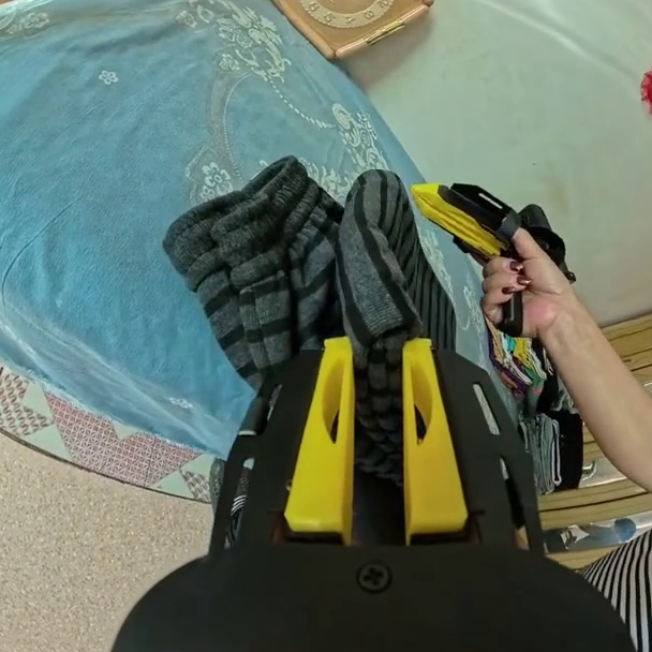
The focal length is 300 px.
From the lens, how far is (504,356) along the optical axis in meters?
1.67

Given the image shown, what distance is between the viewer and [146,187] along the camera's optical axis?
0.35 metres

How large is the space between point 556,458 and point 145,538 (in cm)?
253.2

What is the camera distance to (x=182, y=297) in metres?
0.36

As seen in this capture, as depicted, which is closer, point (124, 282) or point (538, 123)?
point (124, 282)

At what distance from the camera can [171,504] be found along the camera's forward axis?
1.05 m

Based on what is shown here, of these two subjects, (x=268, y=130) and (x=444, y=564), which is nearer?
(x=444, y=564)

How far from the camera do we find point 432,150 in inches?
54.46

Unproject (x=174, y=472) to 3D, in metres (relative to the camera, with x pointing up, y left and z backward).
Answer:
(-0.591, 0.660, -1.106)

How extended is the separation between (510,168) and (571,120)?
43.3cm

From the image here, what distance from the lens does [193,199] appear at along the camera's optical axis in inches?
16.04

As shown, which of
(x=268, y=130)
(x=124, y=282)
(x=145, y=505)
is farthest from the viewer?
(x=145, y=505)

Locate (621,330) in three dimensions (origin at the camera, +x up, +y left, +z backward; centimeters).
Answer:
(2.1, -283.2, -201.3)

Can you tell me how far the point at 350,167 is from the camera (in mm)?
831

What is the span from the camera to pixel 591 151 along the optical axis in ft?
3.34

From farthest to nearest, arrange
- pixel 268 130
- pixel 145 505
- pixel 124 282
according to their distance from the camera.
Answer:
1. pixel 145 505
2. pixel 268 130
3. pixel 124 282

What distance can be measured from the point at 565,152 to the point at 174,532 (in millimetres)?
2567

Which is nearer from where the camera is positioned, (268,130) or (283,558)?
(283,558)

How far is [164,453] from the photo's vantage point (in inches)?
43.62

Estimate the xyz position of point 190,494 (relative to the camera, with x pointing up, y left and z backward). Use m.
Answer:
(-0.702, 0.610, -1.117)

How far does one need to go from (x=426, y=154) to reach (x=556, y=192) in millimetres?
795

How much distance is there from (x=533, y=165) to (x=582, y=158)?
0.29 meters

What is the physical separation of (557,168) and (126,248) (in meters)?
1.86
